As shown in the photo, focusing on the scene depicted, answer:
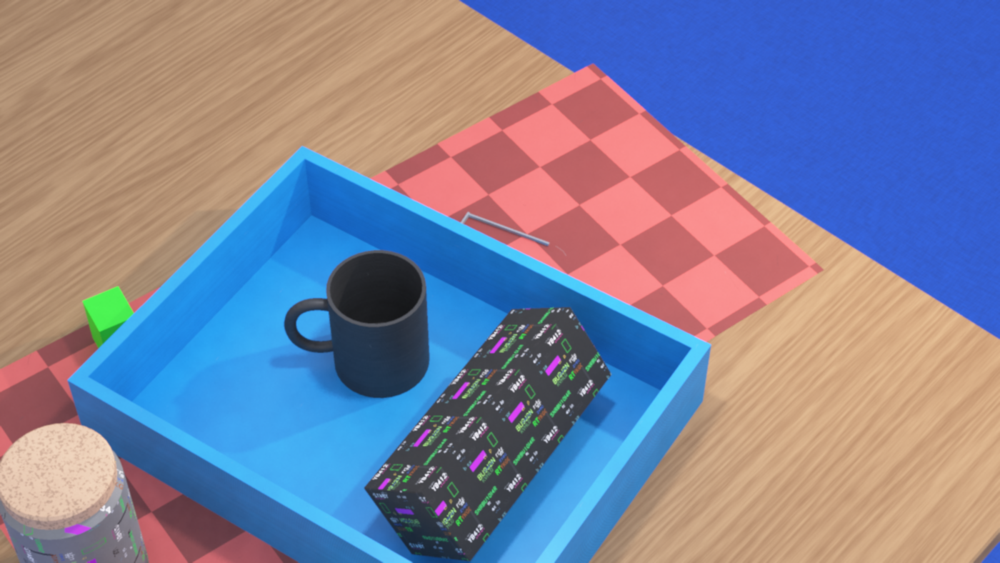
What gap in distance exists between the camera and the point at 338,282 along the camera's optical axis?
1.417 meters

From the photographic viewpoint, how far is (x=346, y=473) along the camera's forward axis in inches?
54.82

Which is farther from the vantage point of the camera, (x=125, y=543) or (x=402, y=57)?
(x=402, y=57)

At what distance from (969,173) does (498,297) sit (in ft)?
4.948

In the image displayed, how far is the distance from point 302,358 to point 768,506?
1.311 feet

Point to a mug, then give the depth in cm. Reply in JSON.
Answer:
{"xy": [372, 300], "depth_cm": 146.2}

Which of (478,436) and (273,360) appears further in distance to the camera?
(273,360)

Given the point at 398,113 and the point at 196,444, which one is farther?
the point at 398,113

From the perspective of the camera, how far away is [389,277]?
1.439m

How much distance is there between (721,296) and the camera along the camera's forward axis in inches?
59.55

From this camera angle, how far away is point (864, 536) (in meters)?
1.359

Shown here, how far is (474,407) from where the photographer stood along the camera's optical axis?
1327mm

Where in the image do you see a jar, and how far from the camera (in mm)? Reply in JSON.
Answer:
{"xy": [68, 499], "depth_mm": 1208}

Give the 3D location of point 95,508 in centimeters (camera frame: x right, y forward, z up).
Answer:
(-27.8, 121.3, -15.6)

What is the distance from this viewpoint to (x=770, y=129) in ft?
9.349

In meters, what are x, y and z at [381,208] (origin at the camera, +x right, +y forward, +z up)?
(-0.100, 1.498, 0.061)

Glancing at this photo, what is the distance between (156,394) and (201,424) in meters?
0.050

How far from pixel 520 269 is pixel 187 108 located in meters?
0.409

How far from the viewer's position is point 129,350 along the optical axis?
4.593 ft
